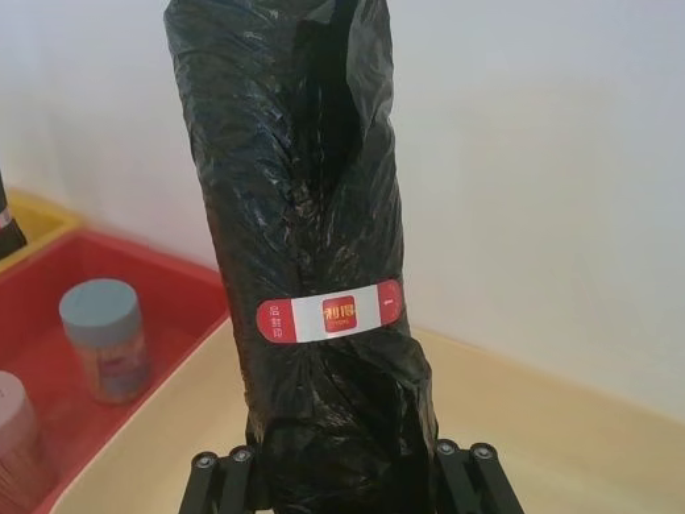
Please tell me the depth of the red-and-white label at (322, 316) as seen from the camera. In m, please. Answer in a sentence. From the viewpoint of this photo, the red-and-white label at (322, 316) is 0.11 metres away.
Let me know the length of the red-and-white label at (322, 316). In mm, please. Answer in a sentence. The real-world length of the red-and-white label at (322, 316) comes to approximately 33 millimetres.
